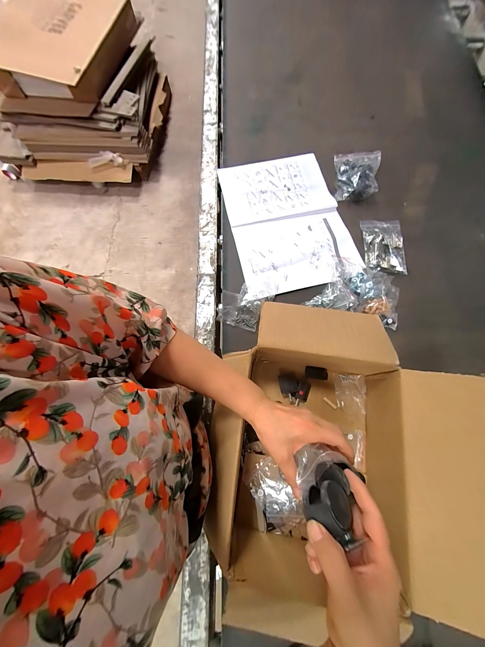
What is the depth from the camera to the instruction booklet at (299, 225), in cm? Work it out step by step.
Edge pixels: (273, 159), (308, 287)
Real size parallel to the image plane ≈ 34.3 cm
Size in pixels = sqrt((308 - 273)^2 + (287 - 159)^2) = 133 px
Focal length ≈ 230 px
Depth = focal length * real size / size in pixels = 230 * 34.3 / 133 = 59.3 cm
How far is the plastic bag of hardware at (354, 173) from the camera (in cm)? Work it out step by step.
Edge pixels: (356, 152), (356, 202)
Real size parallel to the image plane ≈ 13.3 cm
Size in pixels = 202 - 152 = 50 px
Depth = focal length * real size / size in pixels = 230 * 13.3 / 50 = 61.2 cm
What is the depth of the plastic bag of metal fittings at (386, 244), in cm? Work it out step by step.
Edge pixels: (391, 220), (392, 273)
Real size parallel to the image plane ≈ 13.1 cm
Size in pixels = sqrt((392 - 391)^2 + (273 - 220)^2) = 53 px
Depth = focal length * real size / size in pixels = 230 * 13.1 / 53 = 56.8 cm
